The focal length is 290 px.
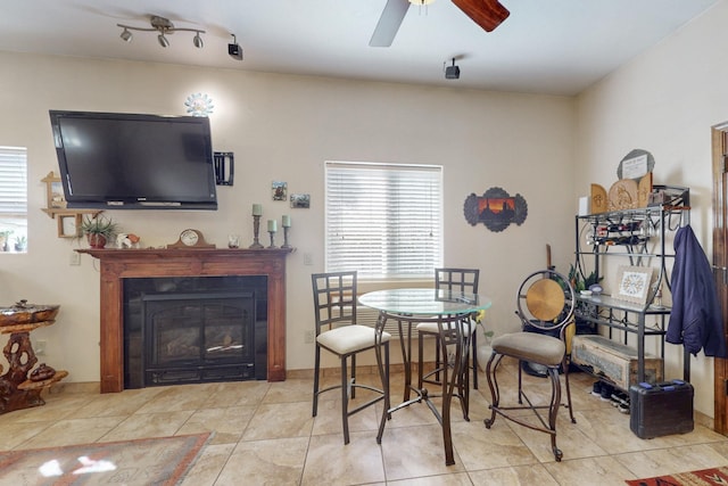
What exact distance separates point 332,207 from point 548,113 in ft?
8.70

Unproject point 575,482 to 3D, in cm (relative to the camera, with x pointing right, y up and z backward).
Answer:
(116, -132, -162)

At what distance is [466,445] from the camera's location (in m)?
1.92

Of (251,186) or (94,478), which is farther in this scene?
(251,186)

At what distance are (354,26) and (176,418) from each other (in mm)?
3288

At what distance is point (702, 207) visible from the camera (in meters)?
2.16

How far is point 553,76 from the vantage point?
2957 millimetres

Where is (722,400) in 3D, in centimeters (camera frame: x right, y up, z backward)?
(247, -108, -203)

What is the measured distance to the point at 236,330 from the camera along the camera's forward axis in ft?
9.45

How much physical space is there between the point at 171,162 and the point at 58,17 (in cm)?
119

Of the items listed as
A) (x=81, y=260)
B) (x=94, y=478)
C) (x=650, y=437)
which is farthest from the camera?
(x=81, y=260)

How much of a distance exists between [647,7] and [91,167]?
445 cm

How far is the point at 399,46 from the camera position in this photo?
250 cm

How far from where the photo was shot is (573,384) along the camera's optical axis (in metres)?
2.78

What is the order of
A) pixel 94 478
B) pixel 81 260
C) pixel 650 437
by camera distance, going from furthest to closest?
pixel 81 260 → pixel 650 437 → pixel 94 478

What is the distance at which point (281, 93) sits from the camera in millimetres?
2961

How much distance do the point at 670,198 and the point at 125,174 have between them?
4361 mm

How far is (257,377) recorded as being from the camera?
9.39 ft

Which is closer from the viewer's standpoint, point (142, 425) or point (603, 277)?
point (142, 425)

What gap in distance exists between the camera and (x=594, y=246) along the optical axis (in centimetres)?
301

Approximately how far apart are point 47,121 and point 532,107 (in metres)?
4.79

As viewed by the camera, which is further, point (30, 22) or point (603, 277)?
point (603, 277)

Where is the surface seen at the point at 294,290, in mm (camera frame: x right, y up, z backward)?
(-703, -480, -2963)
